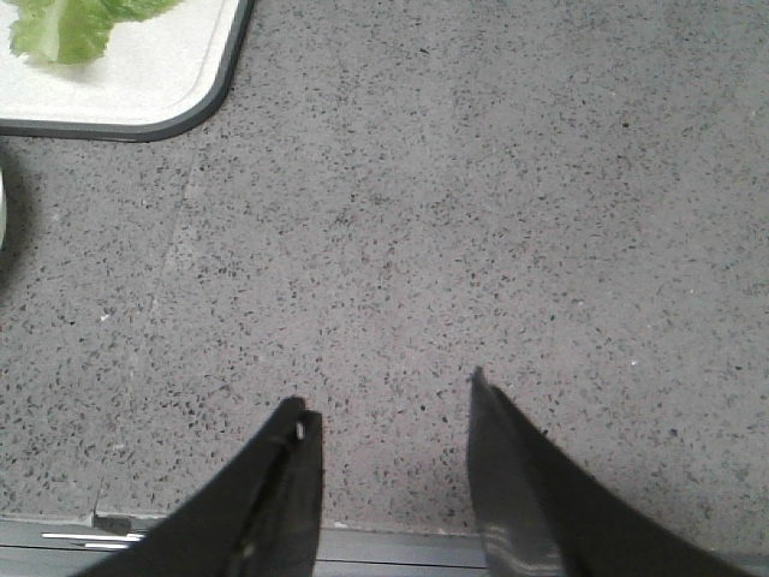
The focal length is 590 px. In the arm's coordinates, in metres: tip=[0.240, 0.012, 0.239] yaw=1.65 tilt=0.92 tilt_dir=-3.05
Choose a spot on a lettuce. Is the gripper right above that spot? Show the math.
Lettuce: at (54, 30)
Where the gripper would land: (406, 540)
Offset right in the picture ≈ -0.186 m
Offset up in the picture ≈ 0.262 m
Picture right, in the arm's axes = (cos(yaw), sin(yaw)) = (cos(1.65), sin(1.65)) = (-0.079, 0.997)
Picture up, in the arm's axes = (-sin(yaw), cos(yaw)) = (-0.997, -0.079)
Move = offset right × picture right + offset up × picture up = -0.186 × (-0.079, 0.997) + 0.262 × (-0.997, -0.079) = (-0.247, -0.206) m
Goal = tip + move = (0.240, 0.012) + (-0.247, -0.206) = (-0.007, -0.194) m
Distance to move = √((-0.247)² + (-0.206)²) = 0.322 m
Lined up (within 0.02 m)? 0.322 ≥ 0.02, so no
